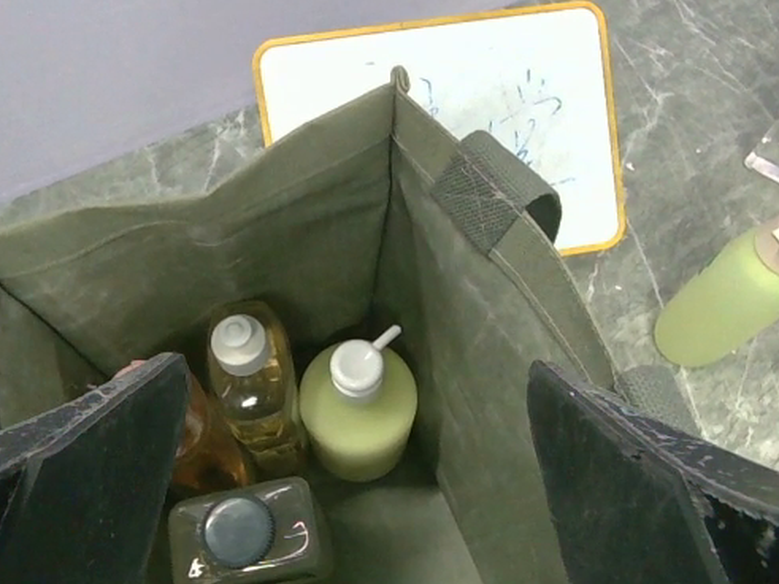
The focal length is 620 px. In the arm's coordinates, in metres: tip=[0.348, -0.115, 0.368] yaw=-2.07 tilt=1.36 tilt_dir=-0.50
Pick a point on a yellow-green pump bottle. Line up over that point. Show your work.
Yellow-green pump bottle: pixel (360, 413)
Spot straight below the gripper: (369, 540)
Gap right in the picture ≈ -0.005 m
Gap up in the picture ≈ 0.060 m
Picture right, in the arm's axes = (cos(yaw), sin(yaw)) = (cos(-2.07), sin(-2.07)) = (-0.479, -0.878)
Picture up, in the arm's axes = (-sin(yaw), cos(yaw)) = (0.878, -0.479)
Move = gap right · picture right + gap up · picture up = -0.005 · (-0.479, -0.878) + 0.060 · (0.878, -0.479) = (0.055, -0.024) m
New position = tip + move = (0.348, -0.115) + (0.055, -0.024) = (0.403, -0.139) m
Length of the move = √(0.055² + (-0.024)²) = 0.060 m
Lined up before the move (within 0.02 m)? 0.060 ≥ 0.02, so no
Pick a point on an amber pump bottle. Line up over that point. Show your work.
Amber pump bottle: pixel (208, 453)
Spot straight below the gripper: (369, 540)
Gap right in the picture ≈ -0.090 m
Gap up in the picture ≈ 0.029 m
Picture right, in the arm's axes = (cos(yaw), sin(yaw)) = (cos(-2.07), sin(-2.07)) = (-0.479, -0.878)
Picture up, in the arm's axes = (-sin(yaw), cos(yaw)) = (0.878, -0.479)
Move = gap right · picture right + gap up · picture up = -0.090 · (-0.479, -0.878) + 0.029 · (0.878, -0.479) = (0.069, 0.065) m
New position = tip + move = (0.348, -0.115) + (0.069, 0.065) = (0.417, -0.050) m
Length of the move = √(0.069² + 0.065²) = 0.095 m
Lined up before the move (within 0.02 m)? 0.095 ≥ 0.02, so no
